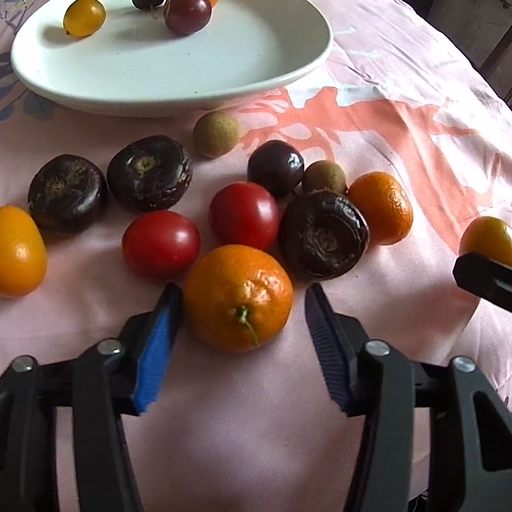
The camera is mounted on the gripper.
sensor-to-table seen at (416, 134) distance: 19.8 cm
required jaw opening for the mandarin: 3.9 cm
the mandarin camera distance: 9.5 cm
